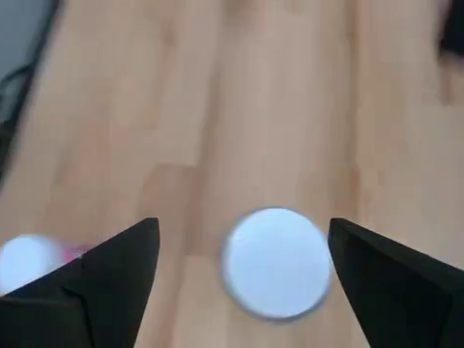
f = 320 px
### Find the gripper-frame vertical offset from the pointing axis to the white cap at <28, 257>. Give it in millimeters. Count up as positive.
-65

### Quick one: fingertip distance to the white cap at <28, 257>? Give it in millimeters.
165

